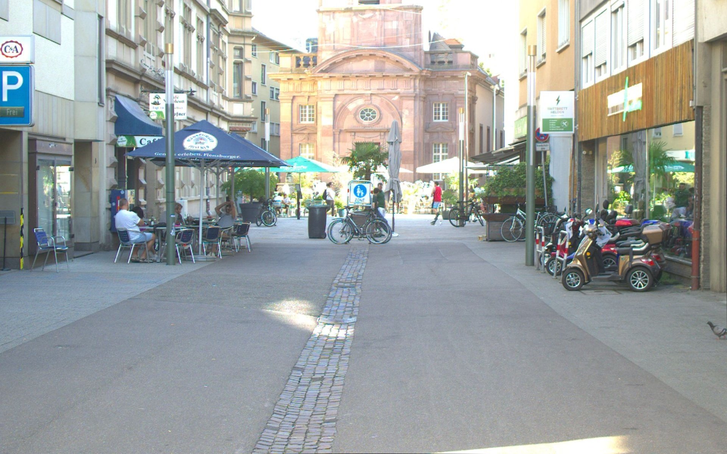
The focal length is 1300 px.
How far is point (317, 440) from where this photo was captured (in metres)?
8.39

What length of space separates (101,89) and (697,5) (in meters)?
13.5

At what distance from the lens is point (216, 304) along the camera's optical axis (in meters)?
17.5

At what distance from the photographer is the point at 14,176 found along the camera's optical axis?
23917 mm

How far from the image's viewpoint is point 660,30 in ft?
75.8

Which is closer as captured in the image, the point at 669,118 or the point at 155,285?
the point at 155,285

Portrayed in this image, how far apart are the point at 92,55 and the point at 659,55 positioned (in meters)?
12.2

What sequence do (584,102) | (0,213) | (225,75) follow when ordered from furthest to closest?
1. (225,75)
2. (584,102)
3. (0,213)

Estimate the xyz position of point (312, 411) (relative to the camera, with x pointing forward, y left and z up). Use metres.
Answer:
(9.51, 0.36, -1.38)

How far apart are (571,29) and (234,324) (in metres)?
22.0

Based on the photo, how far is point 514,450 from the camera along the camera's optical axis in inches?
313

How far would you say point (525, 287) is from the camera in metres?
20.7

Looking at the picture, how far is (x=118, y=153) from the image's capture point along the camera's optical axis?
31198 mm

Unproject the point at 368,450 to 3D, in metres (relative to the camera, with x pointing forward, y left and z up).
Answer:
(7.95, -0.04, -1.39)

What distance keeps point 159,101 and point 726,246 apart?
67.5 ft

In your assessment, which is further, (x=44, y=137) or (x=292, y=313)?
(x=44, y=137)

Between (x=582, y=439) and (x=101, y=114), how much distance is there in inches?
846

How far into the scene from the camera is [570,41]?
35160 millimetres

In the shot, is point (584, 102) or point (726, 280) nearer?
point (726, 280)

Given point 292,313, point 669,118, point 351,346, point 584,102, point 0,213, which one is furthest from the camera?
point 584,102

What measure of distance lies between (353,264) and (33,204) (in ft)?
23.3

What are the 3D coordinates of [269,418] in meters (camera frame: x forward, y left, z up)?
(9.13, 0.64, -1.37)

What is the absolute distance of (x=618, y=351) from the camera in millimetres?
12849
